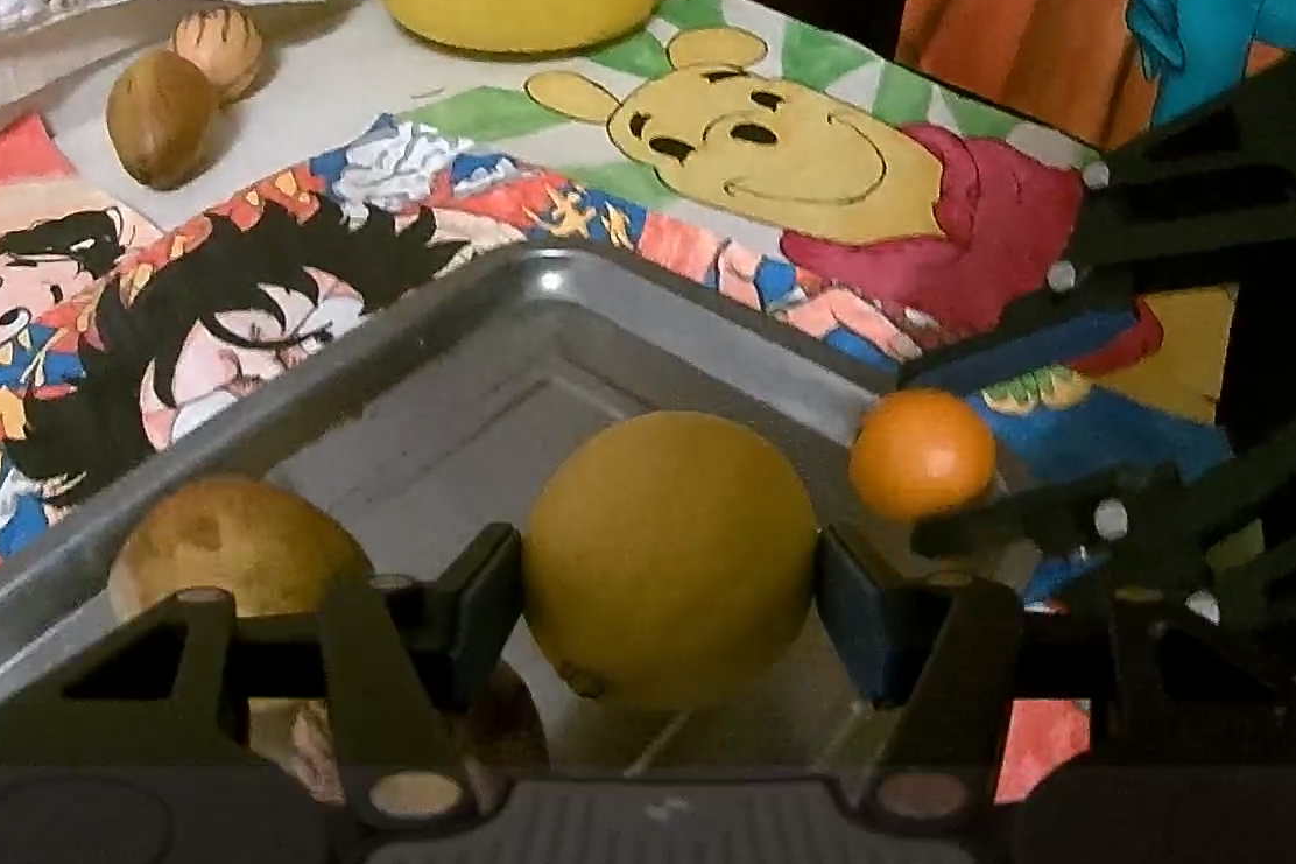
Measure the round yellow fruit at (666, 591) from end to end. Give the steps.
Physical size ≈ 5.5 cm
Endpoints: (657, 709), (680, 412)
Size in pixels = √((680 − 657)² + (709 − 412)²) = 298 px
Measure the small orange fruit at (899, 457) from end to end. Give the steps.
Physical size ≈ 3.5 cm
Endpoints: (849, 470), (992, 434)
Size in pixels = √((992 − 849)² + (470 − 434)²) = 147 px
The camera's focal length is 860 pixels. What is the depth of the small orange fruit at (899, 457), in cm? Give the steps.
Distance from the camera = focal length × physical size / size in pixels = 860 × 3.5 / 147 = 20.5 cm
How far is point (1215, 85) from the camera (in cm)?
57.2
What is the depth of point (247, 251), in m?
0.30
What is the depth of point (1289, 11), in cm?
50.6
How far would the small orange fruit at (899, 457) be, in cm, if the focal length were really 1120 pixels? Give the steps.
Distance from the camera = focal length × physical size / size in pixels = 1120 × 3.5 / 147 = 26.7 cm
